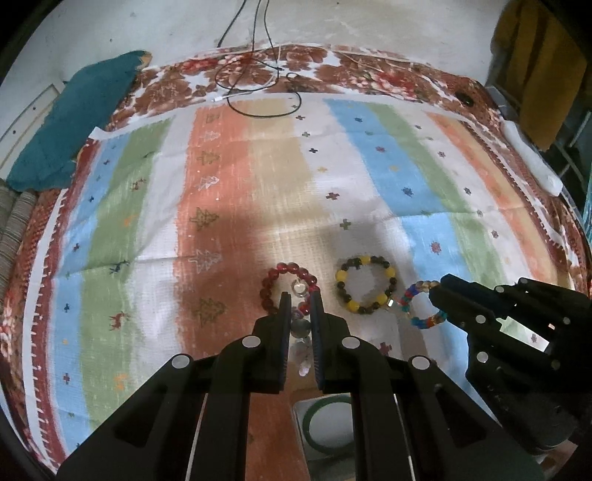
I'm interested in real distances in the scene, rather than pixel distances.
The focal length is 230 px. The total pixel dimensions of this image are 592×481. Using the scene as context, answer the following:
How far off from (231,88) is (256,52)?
27.3cm

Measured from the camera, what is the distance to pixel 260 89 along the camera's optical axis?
52.0cm

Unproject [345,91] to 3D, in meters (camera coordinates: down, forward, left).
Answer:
(-0.451, 0.557, -0.136)

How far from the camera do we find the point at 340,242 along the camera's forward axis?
305 millimetres

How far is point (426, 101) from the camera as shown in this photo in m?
0.620

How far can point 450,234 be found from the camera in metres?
0.329

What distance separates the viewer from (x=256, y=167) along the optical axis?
14.39 inches

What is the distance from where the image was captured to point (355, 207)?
1.092 feet

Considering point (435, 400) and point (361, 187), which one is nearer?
point (435, 400)

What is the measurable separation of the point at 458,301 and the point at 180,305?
28.0 centimetres

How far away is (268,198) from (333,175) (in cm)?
11.8

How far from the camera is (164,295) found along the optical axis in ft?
0.804

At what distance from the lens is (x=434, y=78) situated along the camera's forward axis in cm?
67.2

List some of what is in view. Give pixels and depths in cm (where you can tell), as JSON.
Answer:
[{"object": "striped cloth", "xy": [259, 184], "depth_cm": 34.7}, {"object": "white roll", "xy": [529, 155]}, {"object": "green-rimmed container", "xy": [326, 422], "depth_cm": 19.1}, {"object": "yellow-and-dark bead bracelet", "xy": [366, 285]}, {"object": "teal cloth", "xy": [74, 118]}, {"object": "red bead bracelet", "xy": [289, 287]}]

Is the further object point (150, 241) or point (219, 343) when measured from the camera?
point (150, 241)

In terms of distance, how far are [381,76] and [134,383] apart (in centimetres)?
102.3

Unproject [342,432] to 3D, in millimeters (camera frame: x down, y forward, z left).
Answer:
(209, 184, -48)

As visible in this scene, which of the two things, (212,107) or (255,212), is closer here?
(255,212)
